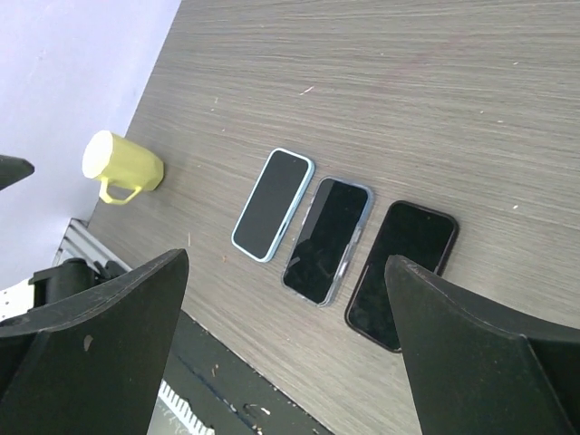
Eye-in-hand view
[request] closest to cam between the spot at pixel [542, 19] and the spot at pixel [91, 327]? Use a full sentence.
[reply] In this photo, of the spot at pixel [542, 19] and the spot at pixel [91, 327], the one closer to the camera is the spot at pixel [91, 327].
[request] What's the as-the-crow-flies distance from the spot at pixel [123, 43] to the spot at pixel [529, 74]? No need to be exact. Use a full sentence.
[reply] The estimated distance from the spot at pixel [529, 74] to the spot at pixel [123, 43] is 0.75m.
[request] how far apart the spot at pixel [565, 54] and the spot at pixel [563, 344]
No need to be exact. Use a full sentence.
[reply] The real-world distance between the spot at pixel [565, 54] and the spot at pixel [563, 344] is approximately 0.40m.
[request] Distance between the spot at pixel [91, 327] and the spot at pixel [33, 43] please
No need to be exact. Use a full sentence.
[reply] In the real scene, the spot at pixel [91, 327] and the spot at pixel [33, 43] are separated by 0.78m, point to point.
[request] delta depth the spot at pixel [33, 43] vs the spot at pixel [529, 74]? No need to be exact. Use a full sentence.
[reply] The difference in camera distance, the spot at pixel [33, 43] minus the spot at pixel [529, 74], is 0.29m.
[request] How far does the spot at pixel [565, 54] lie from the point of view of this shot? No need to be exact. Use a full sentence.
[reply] The z-distance from the camera to the spot at pixel [565, 54] is 0.34m.
